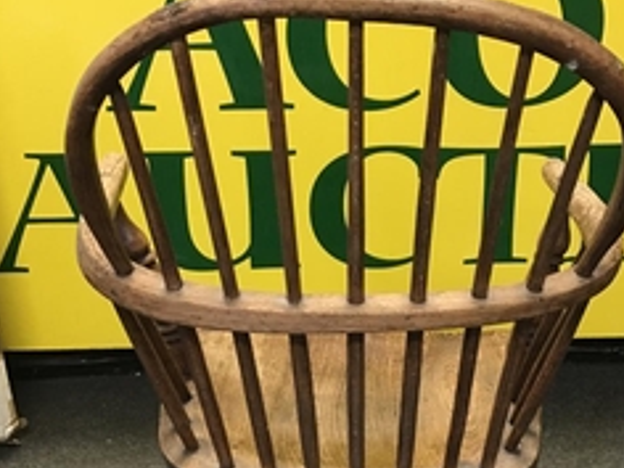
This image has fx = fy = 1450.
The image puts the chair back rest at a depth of 1.43 m.
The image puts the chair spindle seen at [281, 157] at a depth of 1.35 m.
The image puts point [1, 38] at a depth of 2.35 m.
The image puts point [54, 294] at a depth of 2.56 m.
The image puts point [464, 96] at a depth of 2.42 m.
